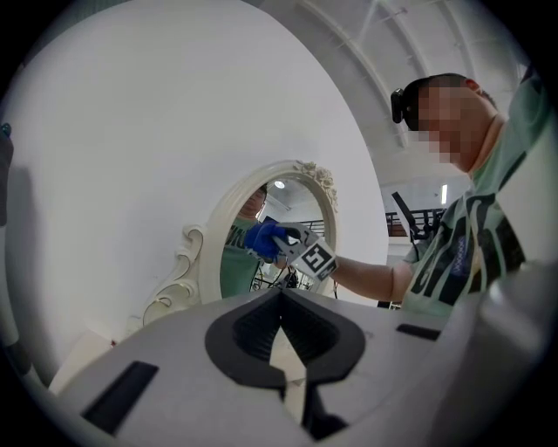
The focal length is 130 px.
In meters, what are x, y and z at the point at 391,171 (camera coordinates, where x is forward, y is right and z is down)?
(3.779, 4.139, -1.918)

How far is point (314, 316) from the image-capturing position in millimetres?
68

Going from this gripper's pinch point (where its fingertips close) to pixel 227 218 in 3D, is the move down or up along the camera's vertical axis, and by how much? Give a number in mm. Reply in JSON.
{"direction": "up", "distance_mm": 65}

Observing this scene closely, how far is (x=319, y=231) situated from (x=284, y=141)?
1.340 ft

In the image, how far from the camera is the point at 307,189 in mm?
533

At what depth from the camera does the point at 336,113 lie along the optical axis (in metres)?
0.808

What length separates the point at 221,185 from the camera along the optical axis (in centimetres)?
30.8

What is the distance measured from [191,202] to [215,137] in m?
0.190

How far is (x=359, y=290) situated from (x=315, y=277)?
0.772 ft

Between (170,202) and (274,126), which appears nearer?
(170,202)

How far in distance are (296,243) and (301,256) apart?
57 millimetres

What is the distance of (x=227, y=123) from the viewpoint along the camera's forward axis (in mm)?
318

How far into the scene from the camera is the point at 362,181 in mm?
923

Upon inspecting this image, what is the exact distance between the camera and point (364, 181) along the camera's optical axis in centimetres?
95.2

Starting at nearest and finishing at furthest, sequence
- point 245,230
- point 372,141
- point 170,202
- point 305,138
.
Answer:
point 170,202, point 245,230, point 305,138, point 372,141

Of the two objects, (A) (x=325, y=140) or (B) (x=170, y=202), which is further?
(A) (x=325, y=140)

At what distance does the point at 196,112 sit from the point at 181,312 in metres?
0.458

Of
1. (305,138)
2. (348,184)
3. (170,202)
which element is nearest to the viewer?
(170,202)

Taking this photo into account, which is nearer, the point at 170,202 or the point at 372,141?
the point at 170,202

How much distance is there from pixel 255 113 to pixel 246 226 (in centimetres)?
39.4

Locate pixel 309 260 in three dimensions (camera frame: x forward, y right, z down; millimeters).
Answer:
(281, 68, 82)

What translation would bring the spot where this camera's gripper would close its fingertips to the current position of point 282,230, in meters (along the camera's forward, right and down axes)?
(0.256, 0.000, -0.035)

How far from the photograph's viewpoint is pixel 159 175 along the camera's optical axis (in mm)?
229

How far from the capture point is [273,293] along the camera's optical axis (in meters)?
0.096

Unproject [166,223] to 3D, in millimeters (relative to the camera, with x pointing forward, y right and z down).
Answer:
(237, -245, -1)

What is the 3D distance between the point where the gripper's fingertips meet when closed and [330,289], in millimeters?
535

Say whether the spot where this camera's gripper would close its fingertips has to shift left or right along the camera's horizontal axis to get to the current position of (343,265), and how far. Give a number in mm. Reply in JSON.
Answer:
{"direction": "right", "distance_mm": 192}
